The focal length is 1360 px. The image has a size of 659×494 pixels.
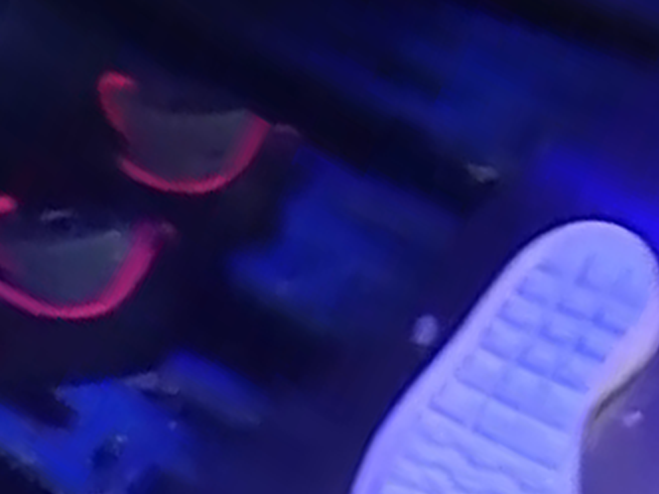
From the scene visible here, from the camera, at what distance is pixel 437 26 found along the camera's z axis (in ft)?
2.714

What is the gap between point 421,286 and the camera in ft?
2.202

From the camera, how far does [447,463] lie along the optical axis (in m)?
0.553

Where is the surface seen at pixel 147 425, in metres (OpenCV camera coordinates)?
(-0.083, 0.082, 0.618)

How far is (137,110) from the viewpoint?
2.201ft

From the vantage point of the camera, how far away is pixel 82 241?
61.0 cm

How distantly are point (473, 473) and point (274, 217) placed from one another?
8.75 inches

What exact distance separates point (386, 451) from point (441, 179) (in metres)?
0.246

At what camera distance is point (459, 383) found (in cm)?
57.3

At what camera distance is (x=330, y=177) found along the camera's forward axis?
734mm

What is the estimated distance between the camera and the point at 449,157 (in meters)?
0.759

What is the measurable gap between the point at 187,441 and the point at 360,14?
351 millimetres

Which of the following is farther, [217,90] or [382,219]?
[217,90]

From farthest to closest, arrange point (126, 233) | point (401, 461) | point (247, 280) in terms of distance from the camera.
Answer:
1. point (247, 280)
2. point (126, 233)
3. point (401, 461)

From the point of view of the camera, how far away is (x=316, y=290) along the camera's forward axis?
0.676 m

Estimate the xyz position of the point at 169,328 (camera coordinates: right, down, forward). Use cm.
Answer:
(-8.2, 4.2, 69.4)

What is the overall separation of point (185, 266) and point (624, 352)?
9.08 inches

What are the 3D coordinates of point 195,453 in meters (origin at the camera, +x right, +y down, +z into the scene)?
(-0.061, 0.094, 0.616)

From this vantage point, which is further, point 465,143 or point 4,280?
point 465,143

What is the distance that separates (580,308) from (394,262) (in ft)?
0.396

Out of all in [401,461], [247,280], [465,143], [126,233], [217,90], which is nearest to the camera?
[401,461]

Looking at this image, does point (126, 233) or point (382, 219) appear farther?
point (382, 219)

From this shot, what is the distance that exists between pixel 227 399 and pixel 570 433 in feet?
0.573
